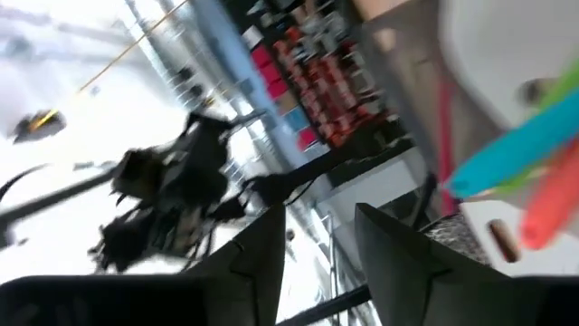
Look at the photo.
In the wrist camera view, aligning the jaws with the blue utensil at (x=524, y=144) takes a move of 9 cm to the right and 2 cm up.
